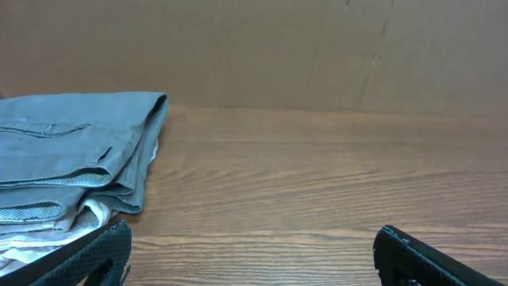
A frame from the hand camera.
How far forward, along the gripper's axis, is the grey cloth at pixel x=78, y=138 from the tips of the jaws?
Answer: Approximately 0.197 m.
Measure the sideways offset of the grey cloth at pixel x=78, y=138 from the jaws.
Answer: Left by 0.205 m.
